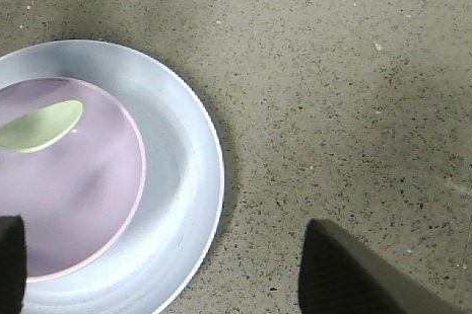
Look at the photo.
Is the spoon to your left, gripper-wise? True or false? true
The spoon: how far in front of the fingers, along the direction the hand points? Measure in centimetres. 17.4
